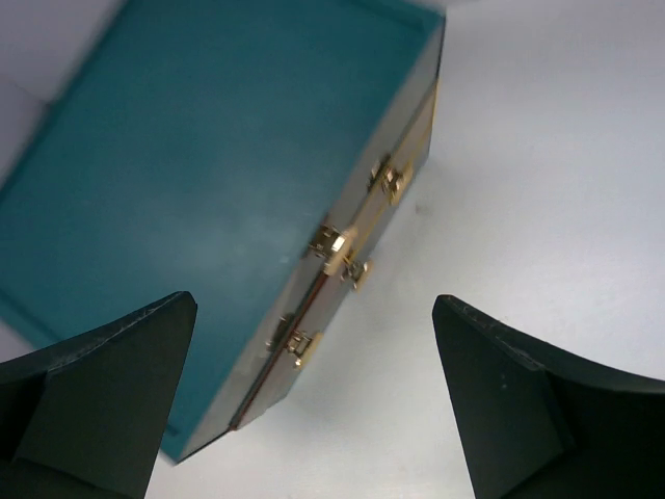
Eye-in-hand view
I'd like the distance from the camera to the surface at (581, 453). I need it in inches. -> ~2.6 inches
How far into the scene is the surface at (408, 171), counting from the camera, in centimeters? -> ~38.2 centimeters
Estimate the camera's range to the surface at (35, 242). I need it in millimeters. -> ~285 millimeters
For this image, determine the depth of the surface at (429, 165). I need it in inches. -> ~18.8 inches
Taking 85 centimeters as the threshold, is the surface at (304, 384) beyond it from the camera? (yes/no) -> No
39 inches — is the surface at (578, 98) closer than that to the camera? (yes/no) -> Yes
